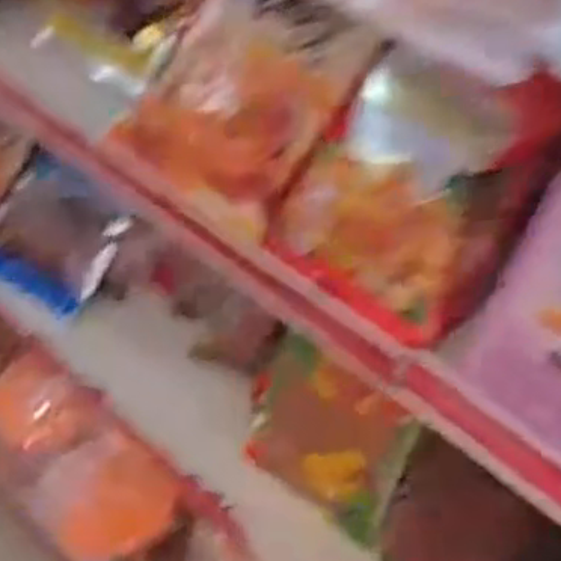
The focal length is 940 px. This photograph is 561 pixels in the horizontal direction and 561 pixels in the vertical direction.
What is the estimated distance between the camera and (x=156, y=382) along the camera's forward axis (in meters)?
1.12

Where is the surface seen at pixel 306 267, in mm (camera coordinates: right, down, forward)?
(20, -10, 707)

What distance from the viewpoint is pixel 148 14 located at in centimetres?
86.8

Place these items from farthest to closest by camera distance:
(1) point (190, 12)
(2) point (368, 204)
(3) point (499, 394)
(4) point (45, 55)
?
(4) point (45, 55) → (1) point (190, 12) → (2) point (368, 204) → (3) point (499, 394)

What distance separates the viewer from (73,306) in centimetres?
114.5

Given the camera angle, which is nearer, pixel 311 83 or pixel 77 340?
pixel 311 83

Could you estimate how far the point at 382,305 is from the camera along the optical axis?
2.201 feet

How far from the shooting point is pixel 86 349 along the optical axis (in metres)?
1.14

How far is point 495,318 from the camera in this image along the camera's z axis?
625 millimetres

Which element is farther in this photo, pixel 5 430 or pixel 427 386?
pixel 5 430

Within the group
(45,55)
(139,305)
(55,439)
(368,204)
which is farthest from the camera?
(55,439)

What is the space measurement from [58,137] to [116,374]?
379 mm

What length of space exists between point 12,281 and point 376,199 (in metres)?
0.65

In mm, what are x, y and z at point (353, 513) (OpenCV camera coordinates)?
(73, 232, 942)

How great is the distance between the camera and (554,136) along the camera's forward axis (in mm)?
622

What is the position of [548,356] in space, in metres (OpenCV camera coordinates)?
(0.170, 0.048, 0.599)

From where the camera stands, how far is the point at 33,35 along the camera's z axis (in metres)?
0.93

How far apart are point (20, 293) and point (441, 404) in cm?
69.4

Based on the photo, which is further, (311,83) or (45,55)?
(45,55)

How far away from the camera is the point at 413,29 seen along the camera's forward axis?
18.17 inches

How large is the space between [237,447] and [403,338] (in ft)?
1.47

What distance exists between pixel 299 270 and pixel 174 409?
0.45m

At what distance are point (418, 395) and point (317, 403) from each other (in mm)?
313
